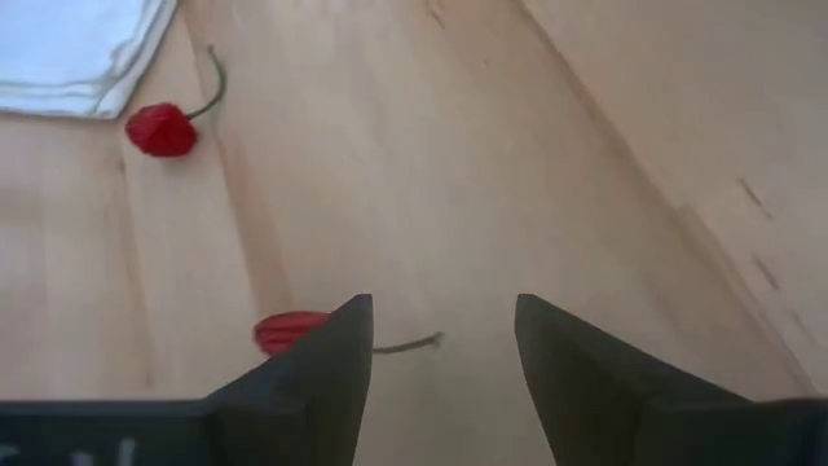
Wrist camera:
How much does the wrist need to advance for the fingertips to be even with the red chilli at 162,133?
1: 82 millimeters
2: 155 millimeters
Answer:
1
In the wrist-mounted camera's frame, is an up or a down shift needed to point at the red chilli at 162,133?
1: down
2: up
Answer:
2
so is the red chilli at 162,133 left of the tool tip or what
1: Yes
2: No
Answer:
1
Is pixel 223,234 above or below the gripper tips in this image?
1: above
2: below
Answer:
1
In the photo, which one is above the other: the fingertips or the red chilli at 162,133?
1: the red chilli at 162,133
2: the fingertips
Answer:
1
